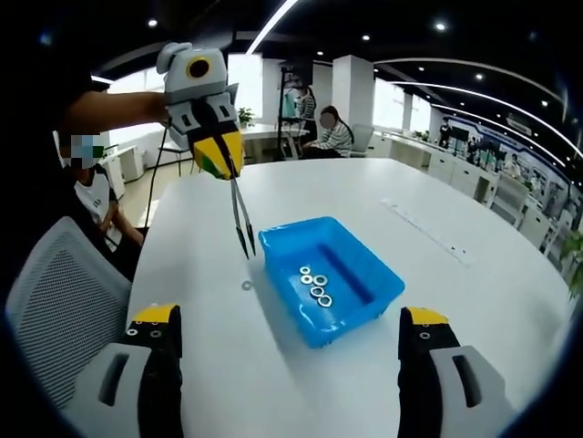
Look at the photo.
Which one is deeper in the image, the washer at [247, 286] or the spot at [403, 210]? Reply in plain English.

In this photo, of the spot at [403, 210] and the washer at [247, 286], the more distant one is the spot at [403, 210].

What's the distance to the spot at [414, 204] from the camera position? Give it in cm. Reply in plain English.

Relative to the camera, the spot at [414, 204] sits at a depth of 48.6 cm.

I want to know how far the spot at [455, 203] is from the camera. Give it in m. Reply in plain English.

Seen from the camera, the spot at [455, 203] lies at a depth of 0.528 m.

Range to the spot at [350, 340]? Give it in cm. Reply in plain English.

The spot at [350, 340] has a depth from the camera of 17.9 cm.

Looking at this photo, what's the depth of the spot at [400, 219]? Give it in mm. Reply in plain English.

The spot at [400, 219] sits 411 mm from the camera.

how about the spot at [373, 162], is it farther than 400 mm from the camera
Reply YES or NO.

YES

